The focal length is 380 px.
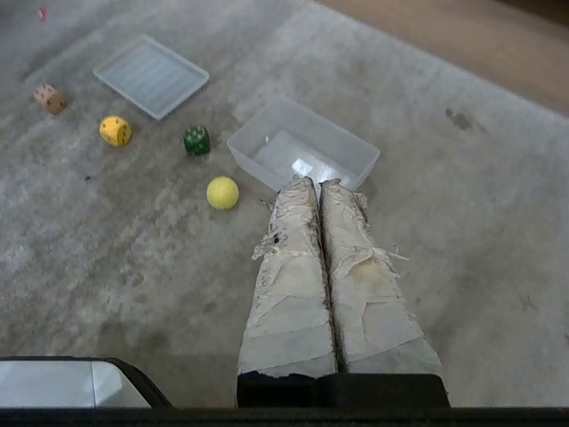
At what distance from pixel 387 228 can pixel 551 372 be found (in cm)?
35.8

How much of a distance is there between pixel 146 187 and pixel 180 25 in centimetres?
54.5

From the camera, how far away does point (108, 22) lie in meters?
1.116

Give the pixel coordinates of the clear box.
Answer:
(360,155)

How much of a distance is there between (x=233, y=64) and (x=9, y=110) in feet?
1.891

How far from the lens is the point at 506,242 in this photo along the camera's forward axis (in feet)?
2.429

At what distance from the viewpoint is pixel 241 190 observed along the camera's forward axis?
0.817 metres

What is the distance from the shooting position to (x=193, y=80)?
0.982 metres

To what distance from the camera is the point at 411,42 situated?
1.021m

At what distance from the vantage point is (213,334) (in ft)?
2.239

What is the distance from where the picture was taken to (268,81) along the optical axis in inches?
38.11

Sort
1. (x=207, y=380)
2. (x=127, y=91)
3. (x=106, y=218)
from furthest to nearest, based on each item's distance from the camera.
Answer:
1. (x=127, y=91)
2. (x=106, y=218)
3. (x=207, y=380)

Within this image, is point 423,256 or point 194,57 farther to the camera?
point 194,57

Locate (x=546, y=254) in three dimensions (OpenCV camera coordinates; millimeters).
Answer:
(499, 77, 728)

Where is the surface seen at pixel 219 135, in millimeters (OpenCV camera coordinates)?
(-151, -180, 893)

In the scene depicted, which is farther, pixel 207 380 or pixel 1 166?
pixel 1 166

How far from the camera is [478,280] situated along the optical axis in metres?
0.707

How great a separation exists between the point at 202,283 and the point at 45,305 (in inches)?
11.72
